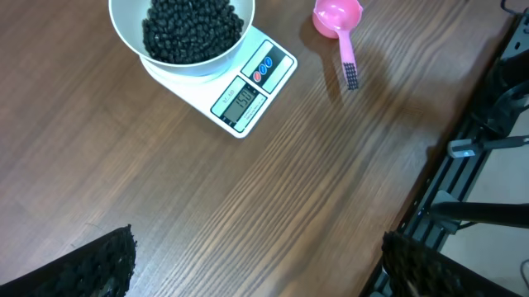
Question: If the end effector wanted to touch the white bowl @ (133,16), how should it shift along each of its own axes?
Answer: 0.168 meters left / 0.075 meters up / 0.308 meters forward

Question: gripper-frame offset to the pink scoop?
Answer: 0.113 meters right / 0.081 meters up / 0.388 meters forward

Question: The gripper needs to line up with the white scale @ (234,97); what side-to-side move does that take?
Answer: 0.044 meters left

